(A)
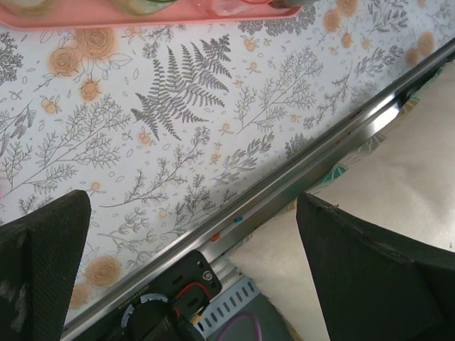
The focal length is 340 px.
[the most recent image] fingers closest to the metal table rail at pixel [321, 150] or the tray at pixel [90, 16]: tray
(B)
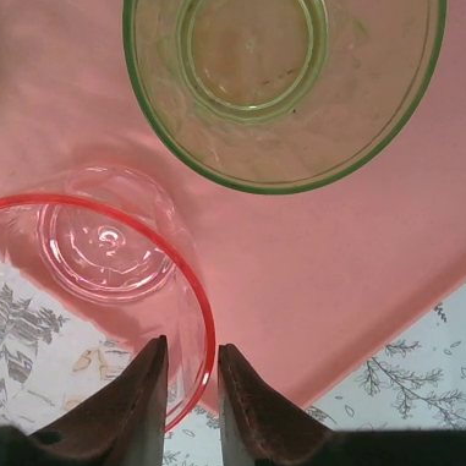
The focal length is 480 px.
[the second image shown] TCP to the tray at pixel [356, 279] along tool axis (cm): 6.6
